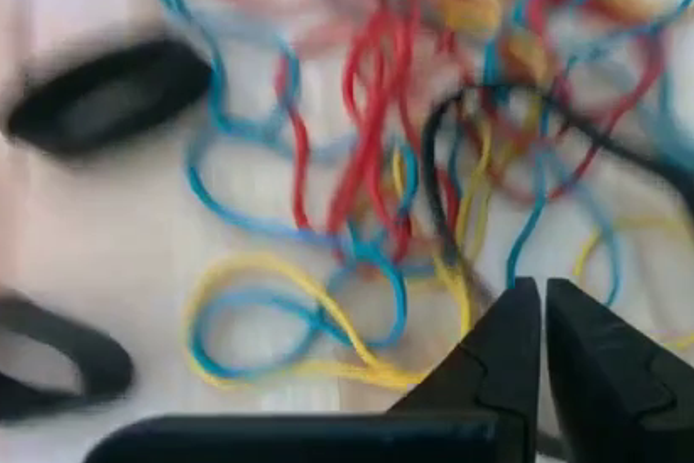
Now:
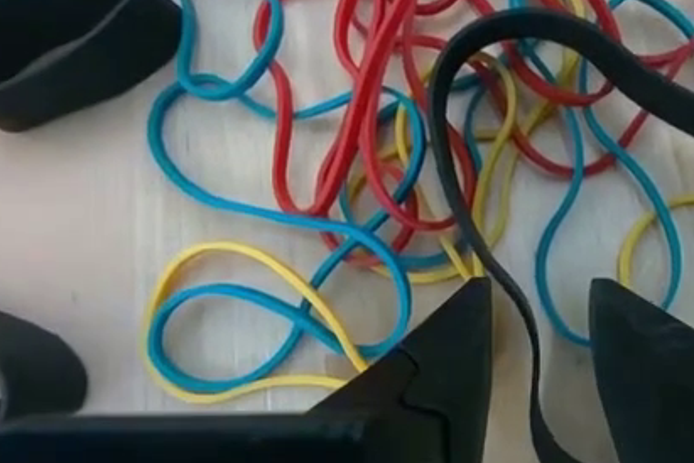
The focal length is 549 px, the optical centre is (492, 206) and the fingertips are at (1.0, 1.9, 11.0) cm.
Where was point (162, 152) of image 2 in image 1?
[198, 183]
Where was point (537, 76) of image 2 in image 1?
[507, 124]
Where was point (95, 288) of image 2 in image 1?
[140, 293]
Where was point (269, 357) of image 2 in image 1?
[289, 350]
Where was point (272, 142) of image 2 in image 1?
[290, 177]
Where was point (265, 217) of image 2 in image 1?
[283, 235]
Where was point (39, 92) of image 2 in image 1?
[101, 136]
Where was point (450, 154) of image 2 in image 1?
[437, 187]
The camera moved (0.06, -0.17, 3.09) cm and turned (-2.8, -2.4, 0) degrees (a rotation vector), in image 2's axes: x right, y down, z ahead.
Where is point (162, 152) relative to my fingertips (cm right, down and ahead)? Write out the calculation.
In image 1: (198, 183)
Lens distortion: small
Corrected for the turn = (198, 183) rotated by (2.8, 2.4, 0) degrees = (226, 157)
Shift in x = 226 − 162 = 64 px
Pixels from centre = 226 − 492 = -266 px
Depth = (focal length × move right − pixels from centre × move ahead) / shift = (549 × 0.06 − (-266) × 3.09) / 64 = (32.94 − (-821.94)) / 64 = 854.88 / 64 = 13.4 cm
Right of the camera = (x − centre x) × depth / focal length = (162 − 492) × 13.4 / 549 = -8.1 cm
Down from the camera = (y − centre y) × depth / focal length = (152 − 206) × 13.4 / 549 = -1.3 cm
Offset = (right, down, depth) − fingertips = (-8.1, -1.3, 13.4) − (1.0, 1.9, 11.0) = (-9.1, -3.2, 2.4) cm
Between the fingers? no
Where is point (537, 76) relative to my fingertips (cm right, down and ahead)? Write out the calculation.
In image 1: (507, 124)
Lens distortion: small
Corrected for the turn = (507, 124) rotated by (2.8, 2.4, 0) degrees = (530, 96)
Shift in y = 96 − 76 = 20 px
Pixels from centre = 96 − 206 = -110 px
Depth = (focal length × move down − pixels from centre × move ahead) / shift = (549 × (-0.17) − (-110) × 3.09) / 20 = (-93.33 − (-339.9)) / 20 = 246.57 / 20 = 12.3 cm
Right of the camera = (x − centre x) × depth / focal length = (537 − 492) × 12.3 / 549 = 1.0 cm
Down from the camera = (y − centre y) × depth / focal length = (76 − 206) × 12.3 / 549 = -2.9 cm
Offset = (right, down, depth) − fingertips = (1.0, -2.9, 12.3) − (1.0, 1.9, 11.0) = (0.0, -4.8, 1.3) cm
Between the fingers? no
